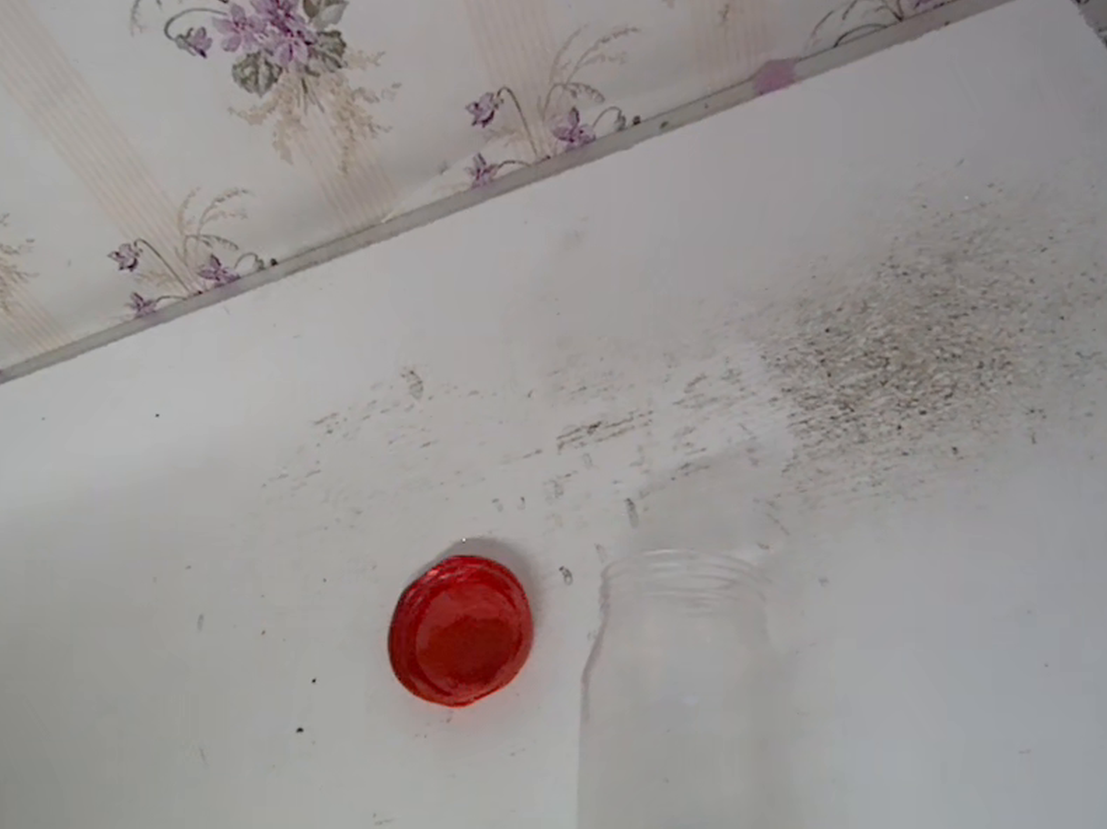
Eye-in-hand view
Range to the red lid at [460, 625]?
42.6 centimeters.
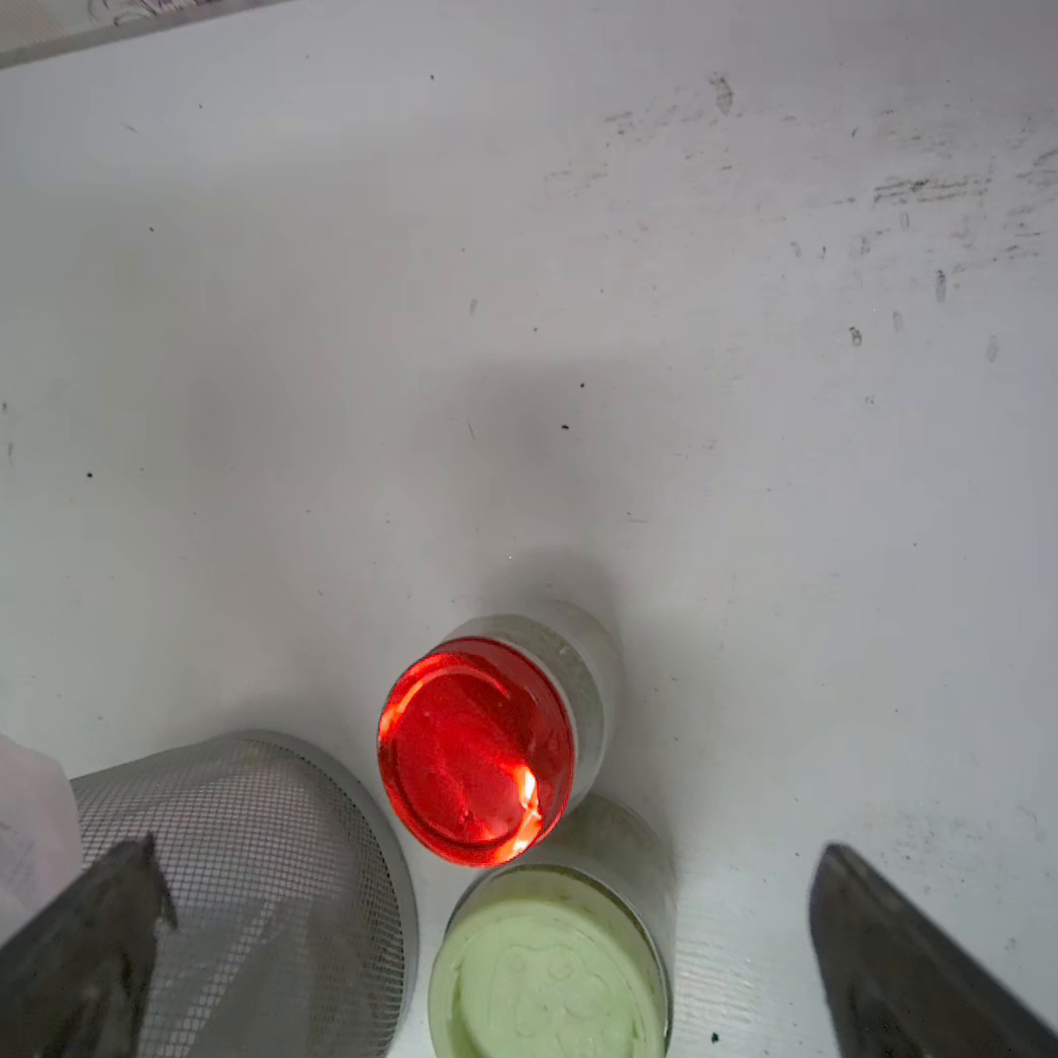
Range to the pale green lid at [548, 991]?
23.4 centimeters.
